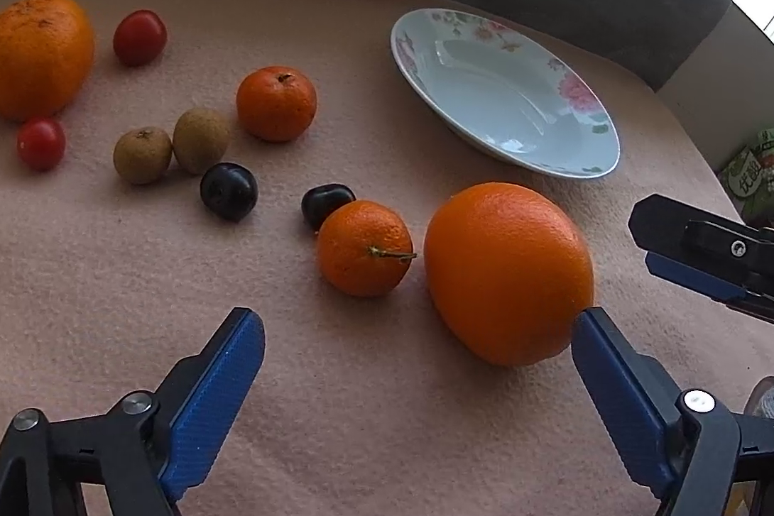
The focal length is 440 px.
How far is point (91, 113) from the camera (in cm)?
17.3
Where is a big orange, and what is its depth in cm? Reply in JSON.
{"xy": [509, 271], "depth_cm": 14.6}
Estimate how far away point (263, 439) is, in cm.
11.9
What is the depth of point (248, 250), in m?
0.16
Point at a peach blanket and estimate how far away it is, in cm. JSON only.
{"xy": [71, 325], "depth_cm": 11.2}
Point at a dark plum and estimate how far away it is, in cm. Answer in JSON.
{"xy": [326, 204], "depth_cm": 17.7}
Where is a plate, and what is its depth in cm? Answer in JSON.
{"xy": [576, 154], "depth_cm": 28.5}
